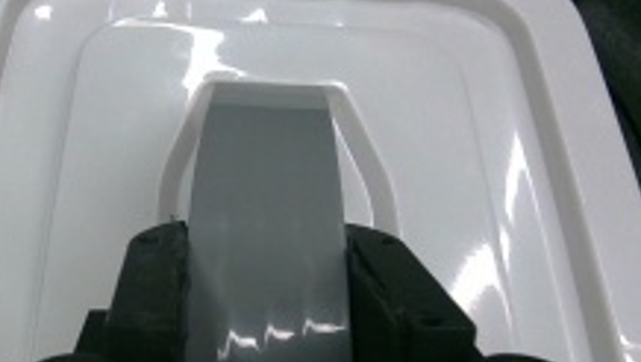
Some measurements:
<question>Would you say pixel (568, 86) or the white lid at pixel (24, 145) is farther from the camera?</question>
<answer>pixel (568, 86)</answer>
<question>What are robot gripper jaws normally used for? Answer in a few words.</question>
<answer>gripping and moving things</answer>
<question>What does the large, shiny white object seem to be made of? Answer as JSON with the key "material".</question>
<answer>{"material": "plastic"}</answer>
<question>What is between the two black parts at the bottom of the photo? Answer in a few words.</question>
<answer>a smooth grey strip</answer>
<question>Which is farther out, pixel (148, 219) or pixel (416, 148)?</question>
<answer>pixel (416, 148)</answer>
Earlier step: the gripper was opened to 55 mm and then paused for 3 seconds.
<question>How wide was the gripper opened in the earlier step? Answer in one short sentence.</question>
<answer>The gripper was opened to 55 mm.</answer>
